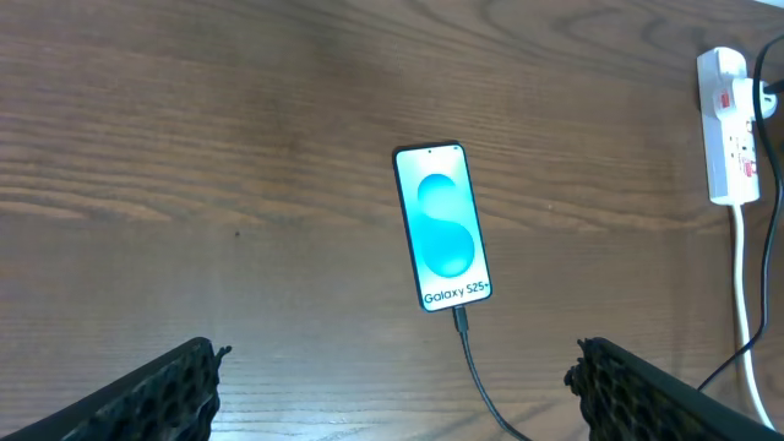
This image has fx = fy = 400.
As the crow flies, the phone seen at column 431, row 164 to the white adapter seen at column 725, row 81 is 411 millimetres.
Side to side, the width of the phone seen at column 431, row 164 is about 74 millimetres.
The maximum extent of the phone seen at column 431, row 164 is roughly 158 millimetres.
Looking through the camera, the white adapter seen at column 725, row 81 is about 494 millimetres away.
